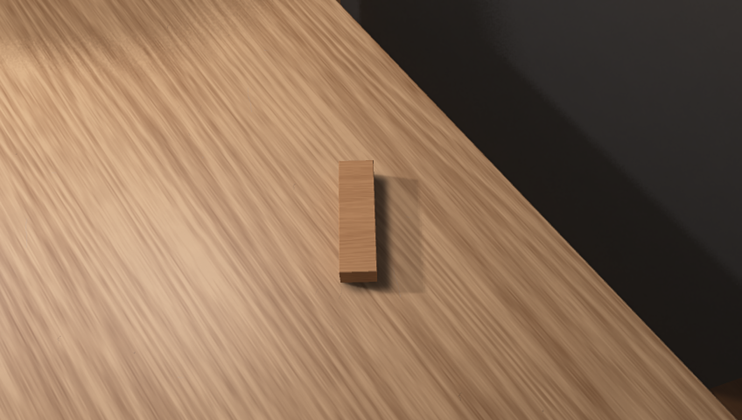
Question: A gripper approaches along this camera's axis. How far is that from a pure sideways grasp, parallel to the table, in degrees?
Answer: Roughly 65 deg

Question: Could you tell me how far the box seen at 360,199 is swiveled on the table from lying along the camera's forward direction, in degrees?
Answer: Roughly 1 deg

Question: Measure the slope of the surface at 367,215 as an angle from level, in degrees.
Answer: Roughly 0 deg

